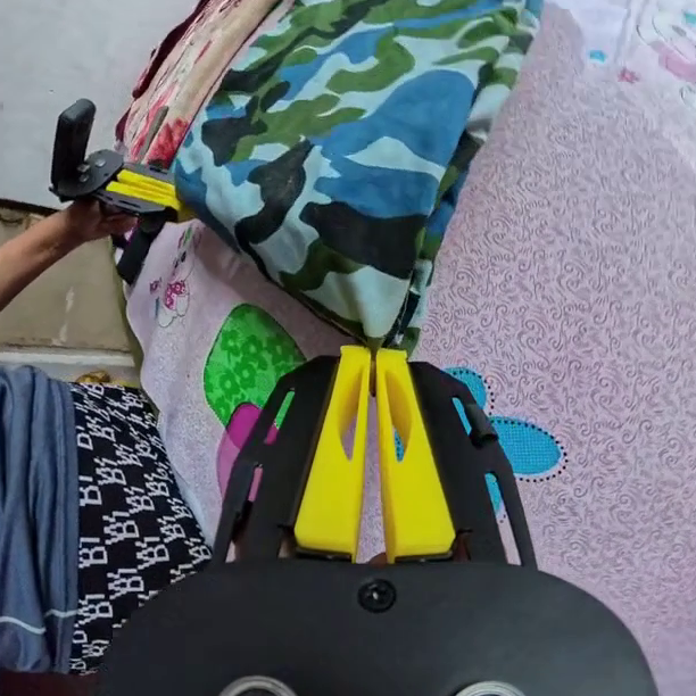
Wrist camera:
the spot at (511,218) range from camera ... 20.1cm
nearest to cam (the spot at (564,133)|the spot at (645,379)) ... the spot at (645,379)
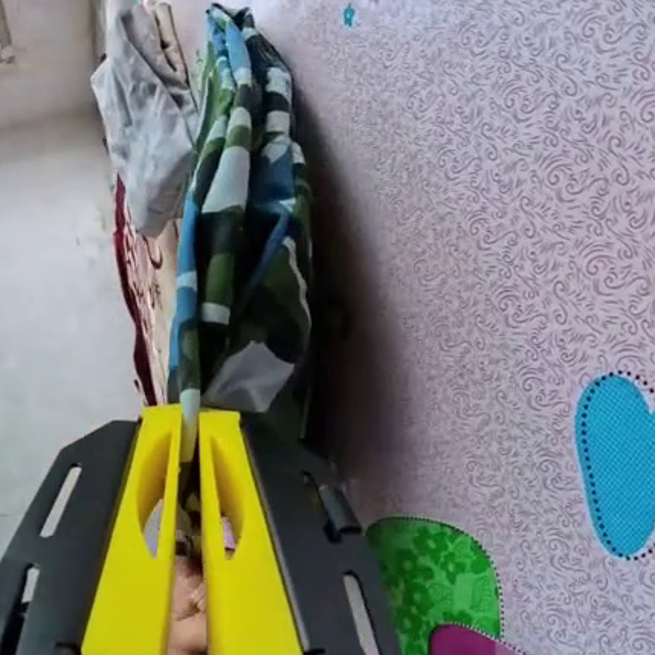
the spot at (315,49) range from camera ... 35.5cm
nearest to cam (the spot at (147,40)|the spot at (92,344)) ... the spot at (147,40)
